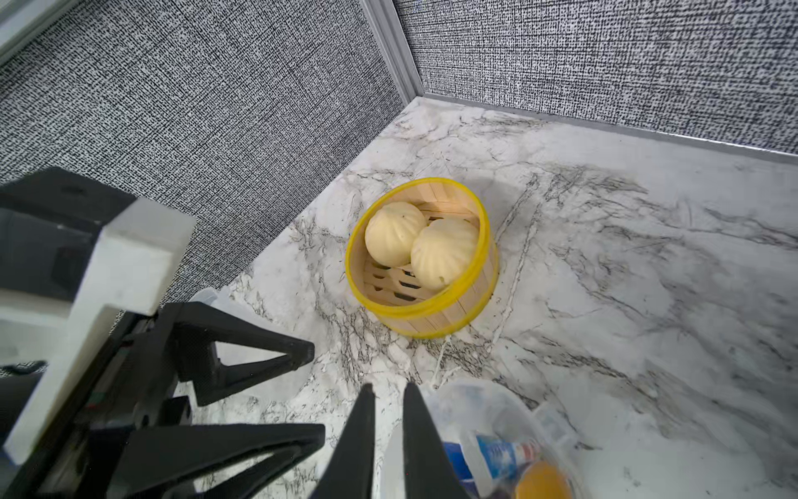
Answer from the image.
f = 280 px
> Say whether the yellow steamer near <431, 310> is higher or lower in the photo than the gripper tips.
Higher.
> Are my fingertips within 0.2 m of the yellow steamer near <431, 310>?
Yes.
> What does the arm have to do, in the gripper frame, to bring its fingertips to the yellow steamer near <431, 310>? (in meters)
0.036 m right / 0.076 m down / 0.138 m forward.
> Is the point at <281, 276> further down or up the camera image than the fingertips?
Up.
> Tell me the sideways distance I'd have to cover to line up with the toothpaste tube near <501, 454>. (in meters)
0.048 m right.
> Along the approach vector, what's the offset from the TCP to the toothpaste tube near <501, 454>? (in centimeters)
0.8 cm.
